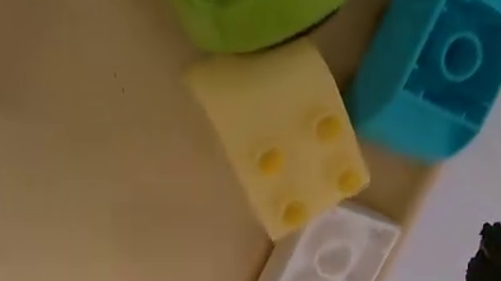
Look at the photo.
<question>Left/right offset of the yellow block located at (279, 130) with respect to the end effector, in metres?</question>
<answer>Right 0.013 m</answer>
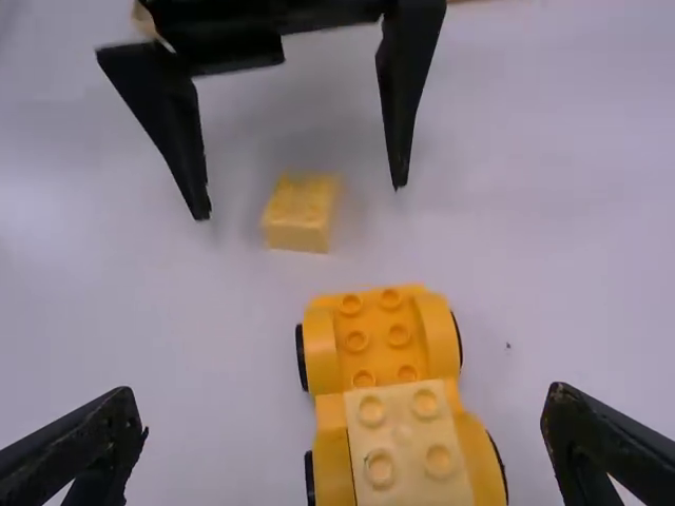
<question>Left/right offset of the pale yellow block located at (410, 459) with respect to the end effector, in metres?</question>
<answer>Right 0.019 m</answer>
